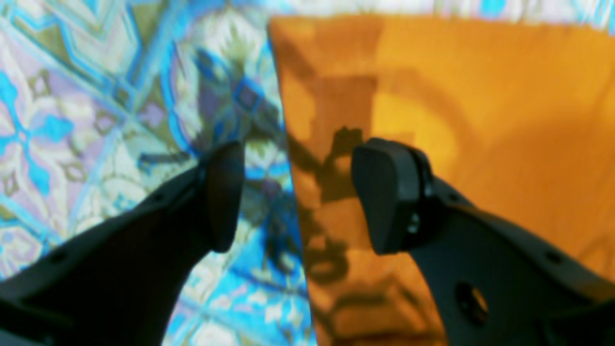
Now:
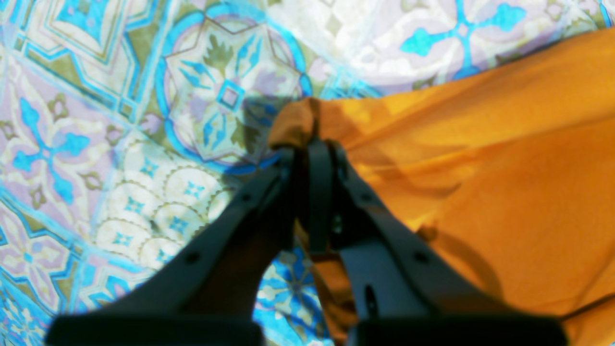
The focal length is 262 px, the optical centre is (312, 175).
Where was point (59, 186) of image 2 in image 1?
[35, 174]
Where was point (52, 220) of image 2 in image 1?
[25, 210]
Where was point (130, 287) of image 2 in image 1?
hidden
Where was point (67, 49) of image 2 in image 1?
[57, 18]
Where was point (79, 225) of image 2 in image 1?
[54, 218]
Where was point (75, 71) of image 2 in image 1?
[63, 44]
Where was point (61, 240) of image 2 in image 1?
[34, 234]
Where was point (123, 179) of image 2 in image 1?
[112, 173]
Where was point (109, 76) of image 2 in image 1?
[105, 55]
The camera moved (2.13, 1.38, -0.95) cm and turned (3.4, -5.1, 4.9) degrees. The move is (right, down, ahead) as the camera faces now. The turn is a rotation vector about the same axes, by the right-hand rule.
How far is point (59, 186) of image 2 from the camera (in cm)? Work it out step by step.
Match in image 1: (35, 174)
Lens distortion: too large to triangulate
Depth ≈ 16.4 cm
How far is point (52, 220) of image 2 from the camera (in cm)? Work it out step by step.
Match in image 1: (25, 210)
Lens distortion: too large to triangulate
Depth ≈ 17.2 cm
